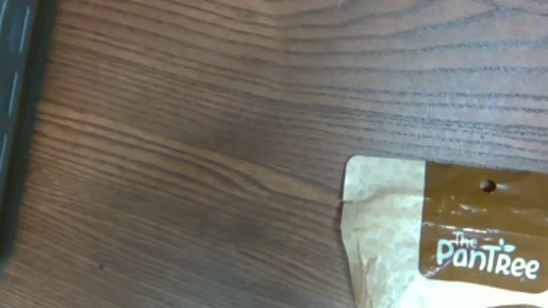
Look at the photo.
- For this image, determine the depth of pixel (6, 212). Answer in mm.
- 301 millimeters
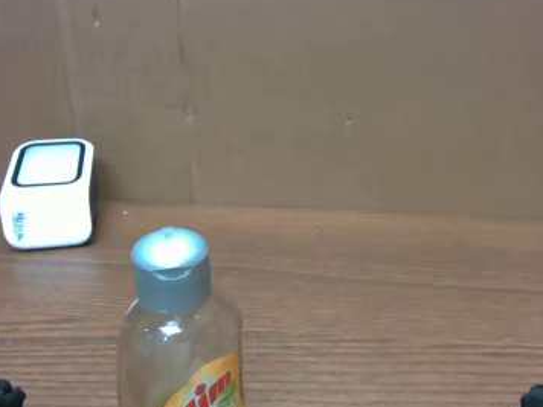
- For this image, determine the depth of pixel (141, 224). Answer in mm.
- 591 millimeters
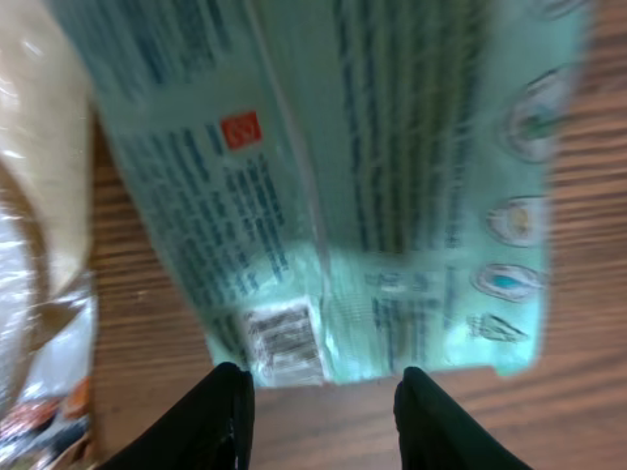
- For this image, determine the depth of pixel (118, 427). Answer in mm.
- 142 millimeters
